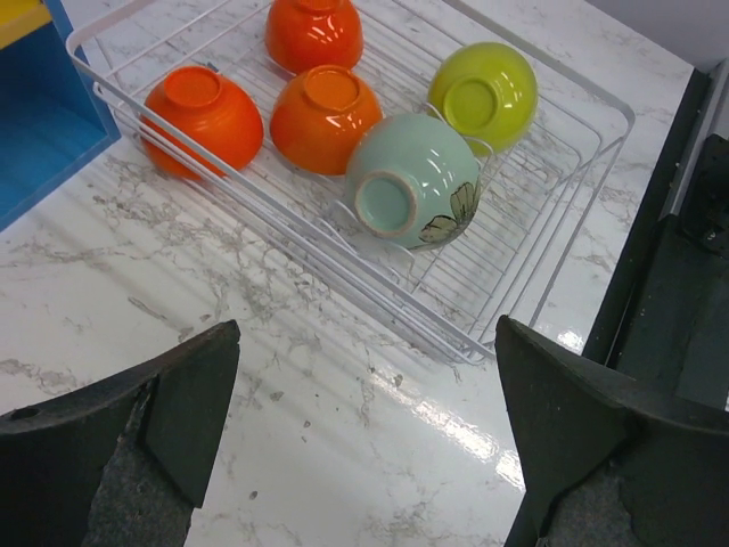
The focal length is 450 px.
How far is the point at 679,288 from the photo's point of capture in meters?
0.489

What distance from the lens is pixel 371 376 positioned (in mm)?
385

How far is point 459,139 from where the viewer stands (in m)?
0.351

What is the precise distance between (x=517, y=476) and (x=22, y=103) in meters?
0.564

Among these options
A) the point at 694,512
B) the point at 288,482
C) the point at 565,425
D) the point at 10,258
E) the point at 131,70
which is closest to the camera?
the point at 694,512

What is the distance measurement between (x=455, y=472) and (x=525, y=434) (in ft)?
0.900

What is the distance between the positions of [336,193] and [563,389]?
1.256 feet

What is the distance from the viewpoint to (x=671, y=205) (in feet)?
1.791

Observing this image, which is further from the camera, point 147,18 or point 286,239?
point 147,18

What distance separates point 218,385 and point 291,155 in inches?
13.00

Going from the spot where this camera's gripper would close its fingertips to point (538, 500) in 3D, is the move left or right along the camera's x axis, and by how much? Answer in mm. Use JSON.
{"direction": "right", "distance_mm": 44}

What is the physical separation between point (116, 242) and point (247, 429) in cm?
20.0

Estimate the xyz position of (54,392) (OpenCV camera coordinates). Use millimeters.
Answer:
(-239, 88, 333)

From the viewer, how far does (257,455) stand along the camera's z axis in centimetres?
34.2

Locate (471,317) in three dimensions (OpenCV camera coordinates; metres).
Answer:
(0.096, 0.040, 0.428)

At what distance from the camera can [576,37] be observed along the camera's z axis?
653mm

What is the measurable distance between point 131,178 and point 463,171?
0.306 m

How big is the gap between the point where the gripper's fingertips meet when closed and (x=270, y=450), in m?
0.241

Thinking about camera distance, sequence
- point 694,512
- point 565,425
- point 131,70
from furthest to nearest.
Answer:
point 131,70, point 565,425, point 694,512

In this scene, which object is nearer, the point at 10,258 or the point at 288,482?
the point at 288,482

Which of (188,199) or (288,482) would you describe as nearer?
(288,482)

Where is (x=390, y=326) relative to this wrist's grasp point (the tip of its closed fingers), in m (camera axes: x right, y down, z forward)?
(0.019, 0.028, 0.258)

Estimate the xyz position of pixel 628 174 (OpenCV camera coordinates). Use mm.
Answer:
(321, -125, 553)

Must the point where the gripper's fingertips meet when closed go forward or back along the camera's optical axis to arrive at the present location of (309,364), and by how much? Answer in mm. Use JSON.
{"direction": "forward", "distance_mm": 230}

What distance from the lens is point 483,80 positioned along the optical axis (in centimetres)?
39.8

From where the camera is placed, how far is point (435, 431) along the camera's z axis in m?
0.377

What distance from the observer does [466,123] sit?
0.417 m
